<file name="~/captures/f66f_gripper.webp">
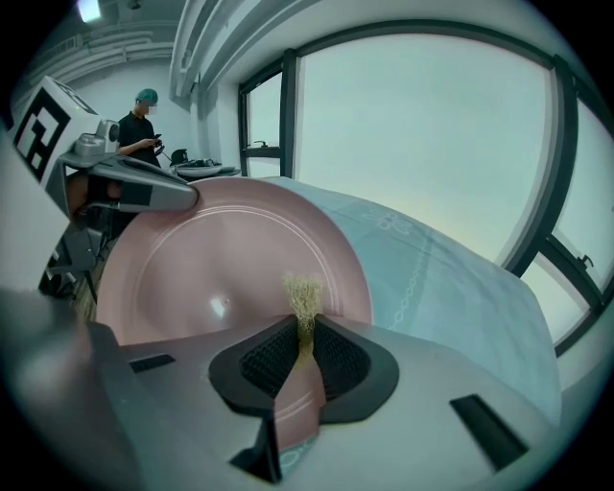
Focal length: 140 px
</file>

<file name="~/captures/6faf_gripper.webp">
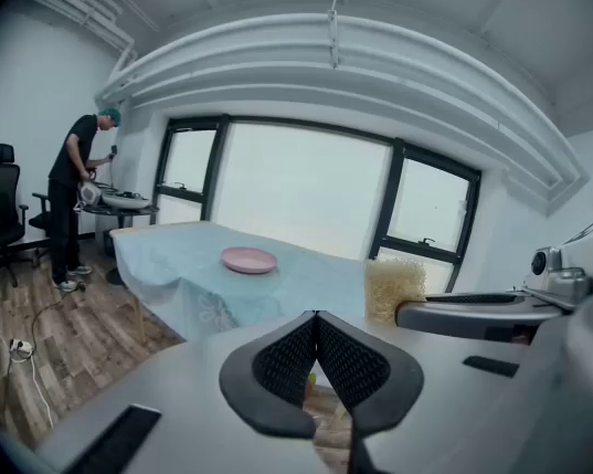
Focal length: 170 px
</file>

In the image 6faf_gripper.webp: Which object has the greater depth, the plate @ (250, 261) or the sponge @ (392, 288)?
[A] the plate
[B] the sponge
A
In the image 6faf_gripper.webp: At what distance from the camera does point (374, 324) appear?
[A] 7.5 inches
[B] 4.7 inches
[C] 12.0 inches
B
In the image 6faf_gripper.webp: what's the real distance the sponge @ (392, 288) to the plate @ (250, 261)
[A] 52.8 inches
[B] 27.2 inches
B
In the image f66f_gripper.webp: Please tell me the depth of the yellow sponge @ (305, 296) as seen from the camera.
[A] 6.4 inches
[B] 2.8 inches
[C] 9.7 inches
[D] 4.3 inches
D
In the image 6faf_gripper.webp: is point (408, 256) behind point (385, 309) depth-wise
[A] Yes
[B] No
A
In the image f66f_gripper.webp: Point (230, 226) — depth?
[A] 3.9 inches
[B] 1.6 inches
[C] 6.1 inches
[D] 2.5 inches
C
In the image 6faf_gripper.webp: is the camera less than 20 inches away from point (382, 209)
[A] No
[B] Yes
A
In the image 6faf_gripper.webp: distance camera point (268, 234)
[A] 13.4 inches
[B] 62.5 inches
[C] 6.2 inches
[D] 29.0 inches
B
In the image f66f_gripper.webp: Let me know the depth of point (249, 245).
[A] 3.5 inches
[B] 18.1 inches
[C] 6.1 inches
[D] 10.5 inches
C
